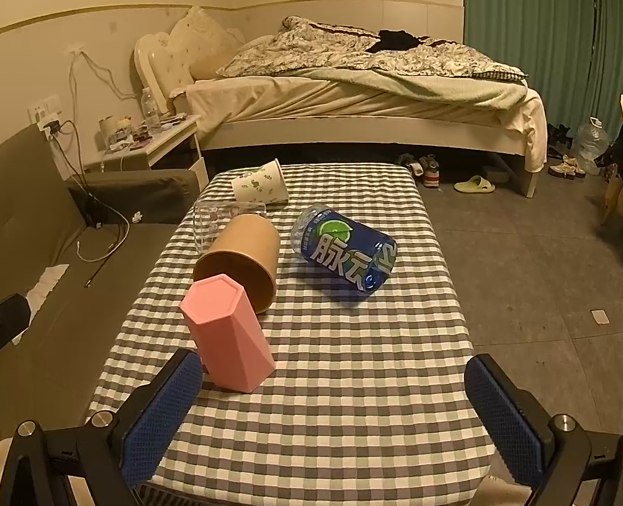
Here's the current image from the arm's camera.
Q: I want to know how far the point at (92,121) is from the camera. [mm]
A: 1086mm
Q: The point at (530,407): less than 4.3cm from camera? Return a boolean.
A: false
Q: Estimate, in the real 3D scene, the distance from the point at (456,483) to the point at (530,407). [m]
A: 0.184m
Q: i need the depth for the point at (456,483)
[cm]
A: 17.7cm
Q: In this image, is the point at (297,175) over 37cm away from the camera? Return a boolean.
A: true
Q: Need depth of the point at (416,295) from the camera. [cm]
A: 33.9cm
